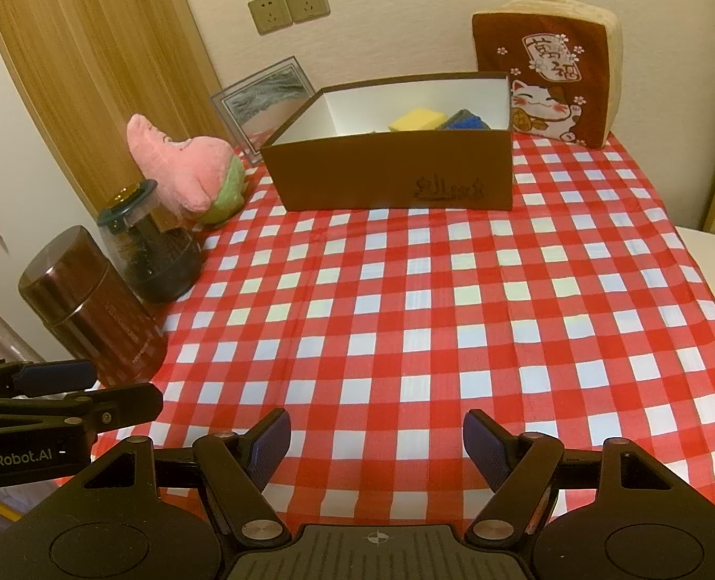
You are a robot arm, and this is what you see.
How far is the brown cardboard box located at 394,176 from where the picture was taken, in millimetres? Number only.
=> 501
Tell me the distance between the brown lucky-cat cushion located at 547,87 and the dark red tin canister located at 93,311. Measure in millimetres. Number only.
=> 703
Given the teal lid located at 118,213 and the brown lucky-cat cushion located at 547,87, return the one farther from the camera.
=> brown lucky-cat cushion
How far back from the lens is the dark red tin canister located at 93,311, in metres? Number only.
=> 0.356
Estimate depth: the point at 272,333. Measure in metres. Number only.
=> 0.439
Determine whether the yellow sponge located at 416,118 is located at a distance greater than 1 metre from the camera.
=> No
